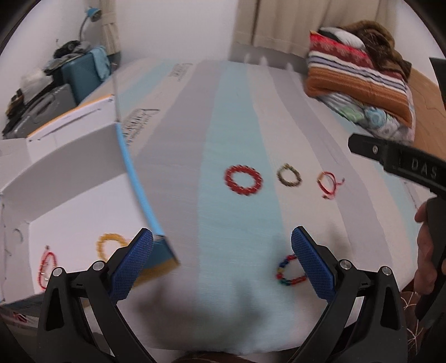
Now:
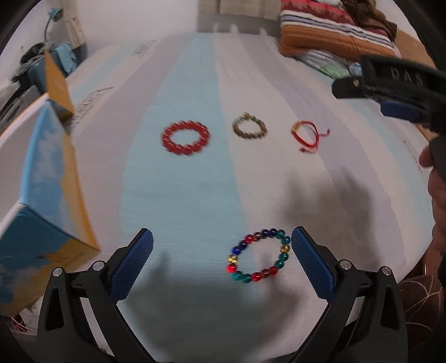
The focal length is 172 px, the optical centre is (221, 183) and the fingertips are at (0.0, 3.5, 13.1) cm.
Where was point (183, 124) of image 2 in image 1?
[240, 167]
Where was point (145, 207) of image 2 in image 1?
[219, 233]
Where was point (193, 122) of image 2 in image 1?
[248, 167]
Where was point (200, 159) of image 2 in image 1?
[256, 200]
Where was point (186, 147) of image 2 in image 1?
[246, 188]
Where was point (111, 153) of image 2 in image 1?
[180, 183]
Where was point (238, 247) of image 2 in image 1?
[283, 263]
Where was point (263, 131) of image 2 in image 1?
[298, 181]
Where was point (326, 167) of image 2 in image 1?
[339, 211]
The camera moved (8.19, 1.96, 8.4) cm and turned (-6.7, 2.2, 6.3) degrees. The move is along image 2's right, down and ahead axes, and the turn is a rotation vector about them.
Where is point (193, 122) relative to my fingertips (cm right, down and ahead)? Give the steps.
In image 1: (248, 167)
Lens distortion: small
With the camera's turn undone = (248, 167) rotated by (6.7, -2.2, -6.3) degrees = (239, 144)
Disparity in x = 239 - 193 = 46 px
Pixels from centre = 239 - 221 = 18 px
Depth = (focal length * move right - pixels from centre * move ahead) / disparity = (172 * 8.19 - 18 * 8.4) / 46 = (1408.68 - 151.2) / 46 = 1257.48 / 46 = 27.3 cm
Right of the camera ~ -4.7 cm
Down from the camera ~ -10.3 cm
From the fingertips = (right, down, depth) - fingertips = (-4.7, -10.3, 27.3) - (0.0, 3.5, 13.1) = (-4.7, -13.8, 14.2) cm
Between the fingers? no
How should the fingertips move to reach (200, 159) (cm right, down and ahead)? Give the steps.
In image 1: (256, 200)
Lens distortion: small
With the camera's turn undone = (256, 200) rotated by (6.7, -2.2, -6.3) degrees = (250, 176)
Disparity in x = 250 - 200 = 50 px
Pixels from centre = 250 - 221 = 29 px
Depth = (focal length * move right - pixels from centre * move ahead) / disparity = (172 * 8.19 - 29 * 8.4) / 50 = (1408.68 - 243.6) / 50 = 1165.08 / 50 = 23.3 cm
Right of the camera ~ -3.0 cm
Down from the camera ~ -3.4 cm
From the fingertips = (right, down, depth) - fingertips = (-3.0, -3.4, 23.3) - (0.0, 3.5, 13.1) = (-3.0, -6.9, 10.2) cm
Between the fingers? no
